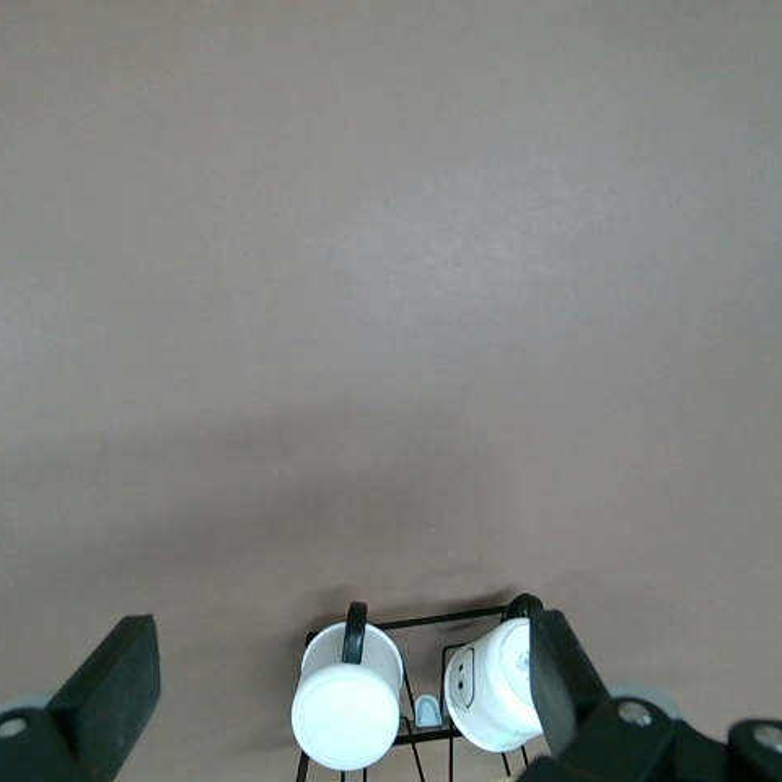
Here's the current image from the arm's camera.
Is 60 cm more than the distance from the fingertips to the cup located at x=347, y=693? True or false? True
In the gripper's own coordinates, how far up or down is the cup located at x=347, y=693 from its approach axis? Down 21.4 cm
